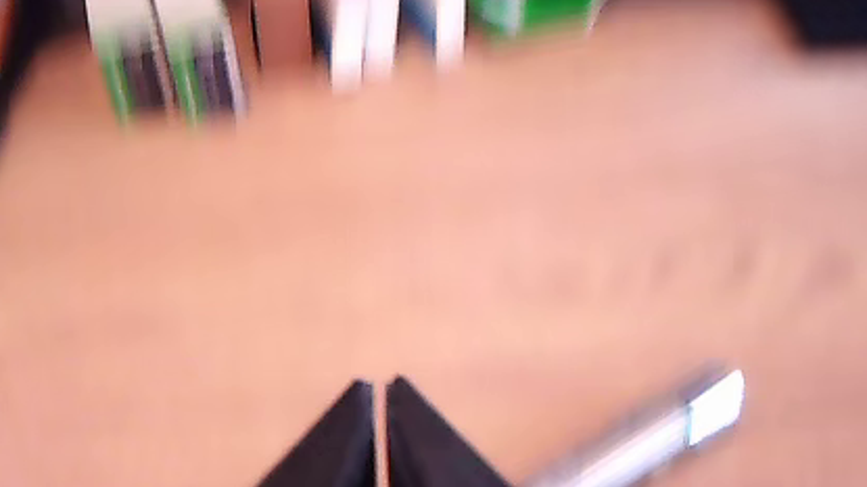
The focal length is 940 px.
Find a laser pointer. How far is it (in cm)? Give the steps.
Position in the image: (638, 446)
Endpoints: (625, 420), (655, 470)
Size in the image = sqrt((655 - 625)^2 + (470 - 420)^2) = 58 px
True size: about 1.8 cm
Depth = focal length * true size / size in the image = 940 * 1.8 / 58 = 29.2 cm
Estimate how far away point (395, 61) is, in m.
0.518
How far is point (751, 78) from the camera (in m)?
0.462
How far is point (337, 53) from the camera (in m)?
0.489
